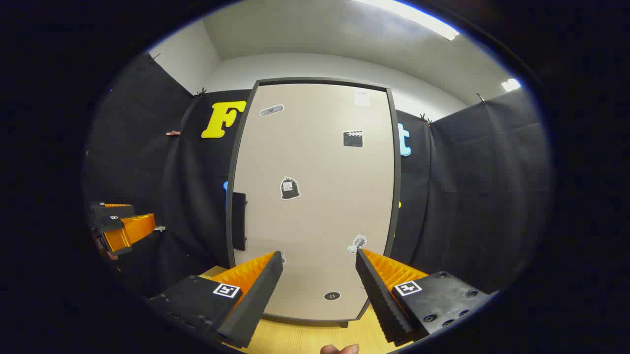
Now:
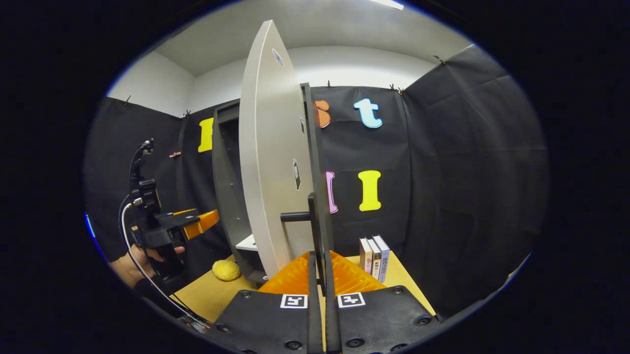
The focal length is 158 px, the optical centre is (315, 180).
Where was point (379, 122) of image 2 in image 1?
[408, 150]
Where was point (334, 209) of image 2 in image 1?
hidden
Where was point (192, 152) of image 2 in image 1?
[193, 135]
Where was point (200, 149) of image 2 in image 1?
[203, 134]
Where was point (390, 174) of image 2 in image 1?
[406, 204]
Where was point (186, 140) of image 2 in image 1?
[190, 120]
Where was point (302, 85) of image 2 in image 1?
[383, 90]
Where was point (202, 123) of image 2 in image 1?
[215, 105]
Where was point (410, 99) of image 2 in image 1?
[438, 132]
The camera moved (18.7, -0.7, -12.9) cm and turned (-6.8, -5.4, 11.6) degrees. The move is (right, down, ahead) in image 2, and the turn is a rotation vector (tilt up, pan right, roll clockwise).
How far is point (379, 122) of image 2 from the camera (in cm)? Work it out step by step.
Match in image 1: (408, 150)
Lens distortion: too large to triangulate
Depth ≈ 93.9 cm
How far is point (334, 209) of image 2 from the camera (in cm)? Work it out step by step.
Match in image 1: hidden, so can't triangulate
Depth ≈ 99.7 cm
